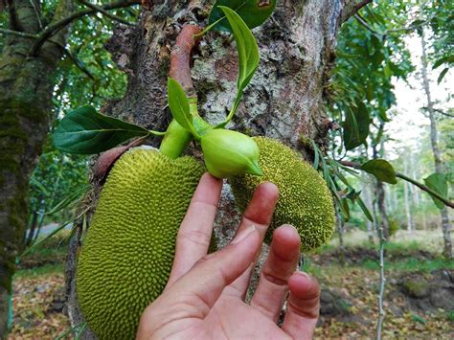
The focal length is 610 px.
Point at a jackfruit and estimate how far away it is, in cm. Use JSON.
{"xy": [292, 193], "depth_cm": 50.5}
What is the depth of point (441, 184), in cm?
75.6
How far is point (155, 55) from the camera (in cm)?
60.3
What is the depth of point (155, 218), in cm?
48.7
